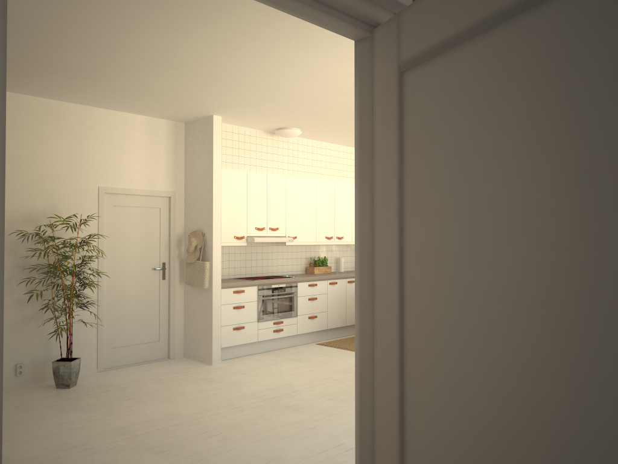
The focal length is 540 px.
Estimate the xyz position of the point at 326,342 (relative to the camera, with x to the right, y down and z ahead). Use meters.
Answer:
(0.24, 1.60, 7.46)

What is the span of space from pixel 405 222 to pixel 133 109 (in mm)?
5420

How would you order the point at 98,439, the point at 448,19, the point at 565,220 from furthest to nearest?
the point at 98,439 > the point at 448,19 > the point at 565,220

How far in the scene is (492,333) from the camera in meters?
0.94

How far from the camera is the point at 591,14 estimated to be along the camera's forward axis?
0.76 meters

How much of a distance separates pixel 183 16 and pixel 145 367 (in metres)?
4.07

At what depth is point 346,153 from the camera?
8.33m

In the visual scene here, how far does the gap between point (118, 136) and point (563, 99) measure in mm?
5886

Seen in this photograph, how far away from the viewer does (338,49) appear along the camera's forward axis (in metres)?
4.07

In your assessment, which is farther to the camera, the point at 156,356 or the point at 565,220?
the point at 156,356

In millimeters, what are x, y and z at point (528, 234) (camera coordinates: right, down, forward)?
(355, 11, 865)

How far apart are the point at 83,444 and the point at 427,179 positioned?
365cm

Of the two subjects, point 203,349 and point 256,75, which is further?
point 203,349

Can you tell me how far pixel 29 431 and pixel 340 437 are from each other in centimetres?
235

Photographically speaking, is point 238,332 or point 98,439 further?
point 238,332

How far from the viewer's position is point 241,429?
4.10m

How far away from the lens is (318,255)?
27.4ft

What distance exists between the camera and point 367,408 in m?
1.33

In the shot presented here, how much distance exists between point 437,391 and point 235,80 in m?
4.26

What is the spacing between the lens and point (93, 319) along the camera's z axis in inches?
229

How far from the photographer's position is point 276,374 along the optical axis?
227 inches

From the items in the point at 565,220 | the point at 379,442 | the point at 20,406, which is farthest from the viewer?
the point at 20,406

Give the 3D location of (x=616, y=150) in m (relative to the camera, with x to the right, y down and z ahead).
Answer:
(0.42, -0.11, 0.73)
